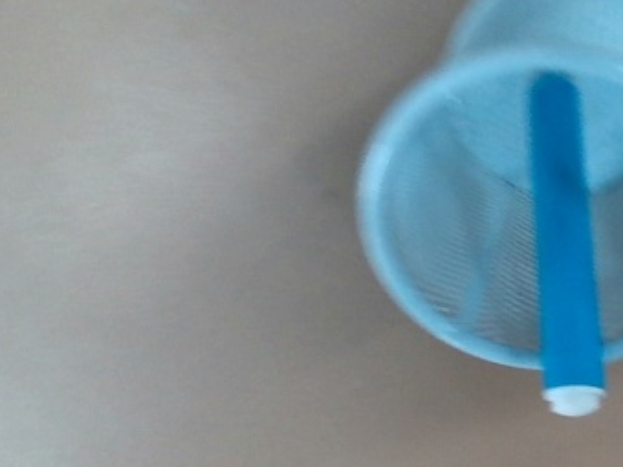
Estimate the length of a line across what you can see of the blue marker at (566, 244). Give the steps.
True span ≈ 1.6 cm
Edge pixels: (536, 246), (593, 243)
Span in the image = √((593 − 536)² + (246 − 243)²) = 57 px
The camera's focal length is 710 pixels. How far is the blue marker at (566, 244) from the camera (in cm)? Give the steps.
Distance = focal length × true span / span in the image = 710 × 1.6 / 57 = 19.9 cm
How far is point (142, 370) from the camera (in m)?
0.406
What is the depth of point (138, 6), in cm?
27.1
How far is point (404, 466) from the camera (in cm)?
39.9
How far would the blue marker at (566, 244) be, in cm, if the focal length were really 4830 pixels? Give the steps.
Distance = focal length × true span / span in the image = 4830 × 1.6 / 57 = 135.6 cm
